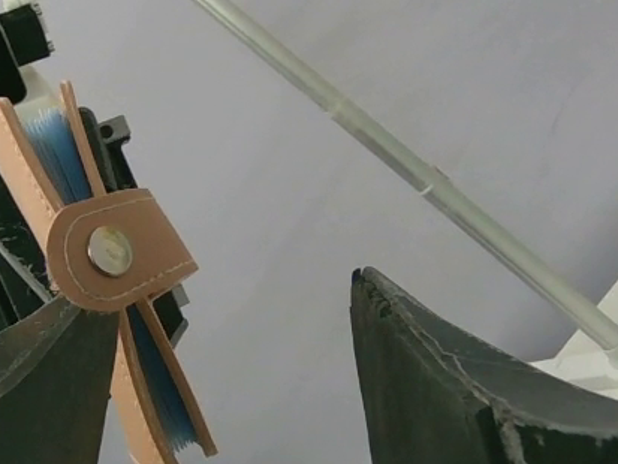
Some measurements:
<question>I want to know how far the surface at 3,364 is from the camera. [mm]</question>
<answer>86</answer>
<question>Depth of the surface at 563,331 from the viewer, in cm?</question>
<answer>75.5</answer>
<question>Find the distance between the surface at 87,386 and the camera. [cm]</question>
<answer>11.5</answer>
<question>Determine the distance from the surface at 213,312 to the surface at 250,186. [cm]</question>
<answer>14.5</answer>
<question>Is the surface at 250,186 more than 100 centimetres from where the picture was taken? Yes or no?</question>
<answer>No</answer>
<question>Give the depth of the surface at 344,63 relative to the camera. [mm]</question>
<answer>682</answer>
